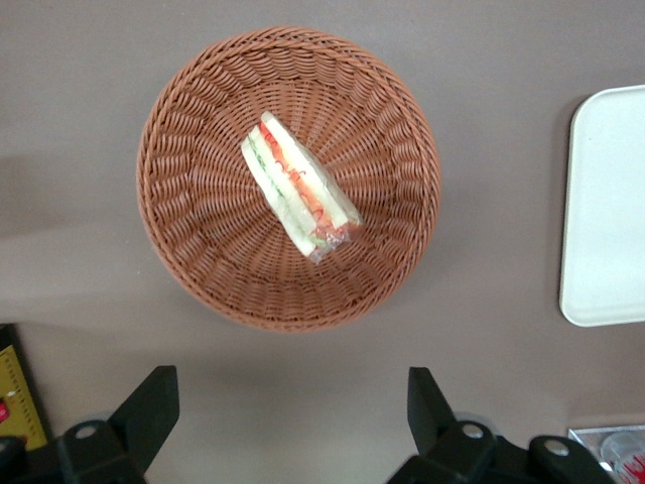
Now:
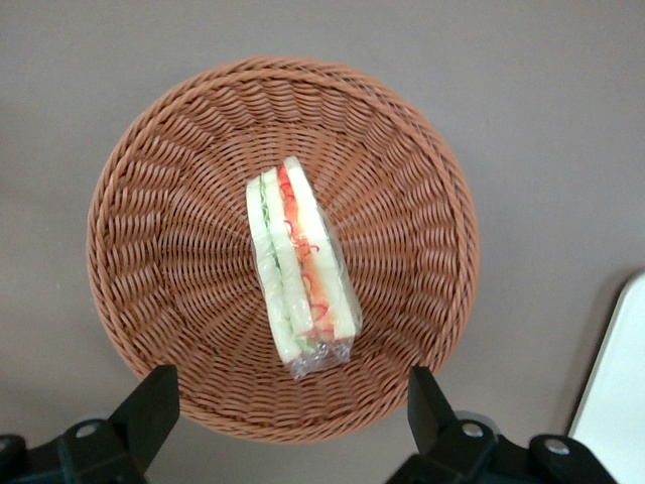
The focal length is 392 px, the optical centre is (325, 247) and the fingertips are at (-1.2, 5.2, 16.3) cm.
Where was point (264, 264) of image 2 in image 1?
[271, 197]
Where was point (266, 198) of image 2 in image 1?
[257, 150]
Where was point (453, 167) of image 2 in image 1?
[387, 74]
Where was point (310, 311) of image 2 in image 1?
[312, 216]
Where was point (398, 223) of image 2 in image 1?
[366, 133]
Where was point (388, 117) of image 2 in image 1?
[324, 53]
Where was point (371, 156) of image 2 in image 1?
[326, 88]
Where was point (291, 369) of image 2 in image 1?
[313, 259]
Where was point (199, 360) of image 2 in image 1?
[256, 289]
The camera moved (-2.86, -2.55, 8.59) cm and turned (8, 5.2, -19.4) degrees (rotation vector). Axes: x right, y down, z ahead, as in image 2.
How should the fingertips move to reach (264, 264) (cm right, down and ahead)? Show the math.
Match in image 1: (271, 197)
Lens distortion: small
Without the rotation = (271, 197) rotated by (-8, -5.2, 19.4) degrees = (246, 230)
Shift in y = 230 - 264 = -34 px
Pixels from centre = 230 - 247 = -17 px
Depth = (focal length · move down - pixels from centre · move ahead) / shift = (392 · (-2.55) - (-17) · 8.59) / (-34) = (-999.6 - (-146.03)) / (-34) = -853.57 / (-34) = 25.1 cm
Right of the camera = (x - centre x) · depth / focal length = (264 - 325) · 25.1 / 392 = -3.9 cm
Down from the camera = (y - centre y) · depth / focal length = (264 - 247) · 25.1 / 392 = 1.1 cm
Offset = (right, down, depth) - fingertips = (-3.9, 1.1, 25.1) - (-1.2, 5.2, 16.3) = (-2.7, -4.1, 8.8) cm
Between the fingers? no
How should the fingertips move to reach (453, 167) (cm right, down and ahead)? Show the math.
Match in image 1: (387, 74)
Lens distortion: small
Without the rotation = (387, 74) rotated by (-8, -5.2, 19.4) degrees = (391, 159)
Shift in x = 391 - 453 = -62 px
Pixels from centre = 391 - 325 = 66 px
Depth = (focal length · move right - pixels from centre · move ahead) / shift = (392 · (-2.86) - 66 · 8.59) / (-62) = (-1121.12 - 566.94) / (-62) = -1688.06 / (-62) = 27.2 cm
Right of the camera = (x - centre x) · depth / focal length = (453 - 325) · 27.2 / 392 = 8.9 cm
Down from the camera = (y - centre y) · depth / focal length = (167 - 247) · 27.2 / 392 = -5.6 cm
Offset = (right, down, depth) - fingertips = (8.9, -5.6, 27.2) - (-1.2, 5.2, 16.3) = (10.1, -10.8, 10.9) cm
Between the fingers? no
